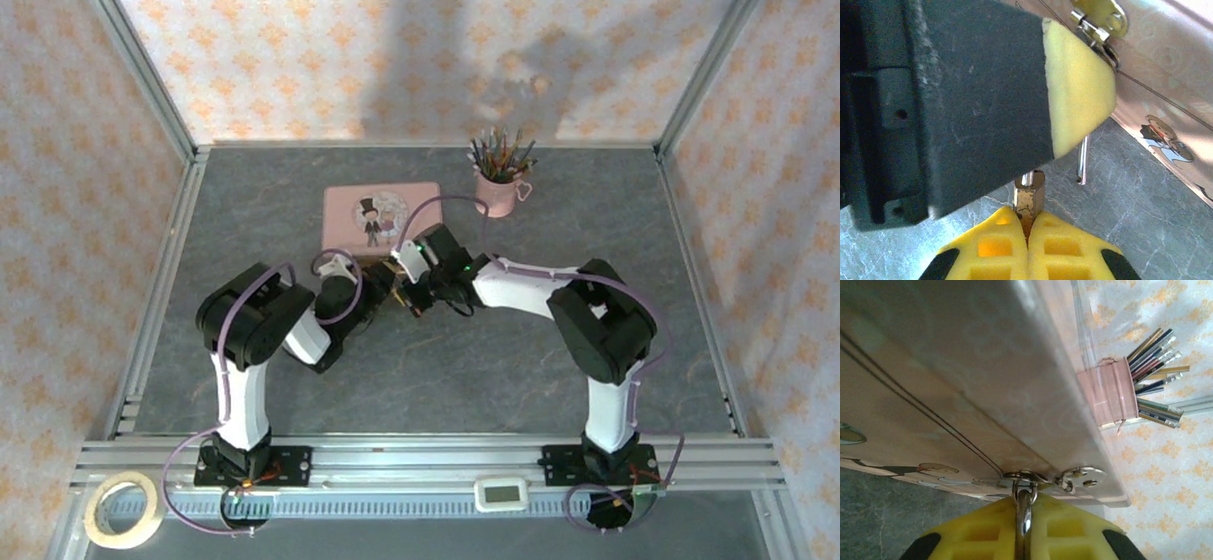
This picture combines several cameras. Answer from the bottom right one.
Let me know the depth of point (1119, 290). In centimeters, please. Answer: About 42.7 centimeters.
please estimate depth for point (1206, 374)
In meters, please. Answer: About 0.613 meters.
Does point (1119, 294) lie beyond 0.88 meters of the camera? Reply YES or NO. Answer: NO.
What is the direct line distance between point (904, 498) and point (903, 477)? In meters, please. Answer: About 0.010 meters.
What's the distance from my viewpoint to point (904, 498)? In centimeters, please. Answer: About 9.7 centimeters.
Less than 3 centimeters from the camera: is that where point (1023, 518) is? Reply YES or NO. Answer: NO.
